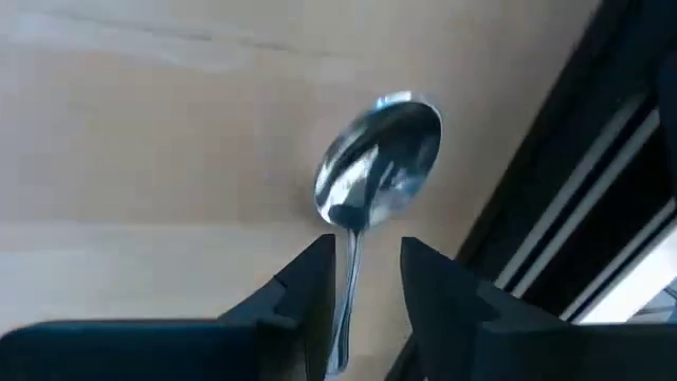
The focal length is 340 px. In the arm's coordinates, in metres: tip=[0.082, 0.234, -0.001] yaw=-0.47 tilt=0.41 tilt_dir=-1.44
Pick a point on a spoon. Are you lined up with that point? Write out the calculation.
Spoon: pixel (376, 159)
Going straight down, the gripper lands at: (362, 228)
Offset right in the picture ~ 0.004 m
Offset up in the picture ~ 0.026 m
Picture right, in the arm's axes = (cos(yaw), sin(yaw)) = (cos(-0.47), sin(-0.47)) = (0.892, -0.453)
Picture up, in the arm's axes = (-sin(yaw), cos(yaw)) = (0.453, 0.892)
Move = offset right * picture right + offset up * picture up = 0.004 * (0.892, -0.453) + 0.026 * (0.453, 0.892) = (0.015, 0.021) m
New position = tip + move = (0.082, 0.234) + (0.015, 0.021) = (0.097, 0.255) m
Length of the move = sqrt(0.015**2 + 0.021**2) = 0.026 m
Lined up (within 0.02 m)? 0.026 >= 0.02, so no
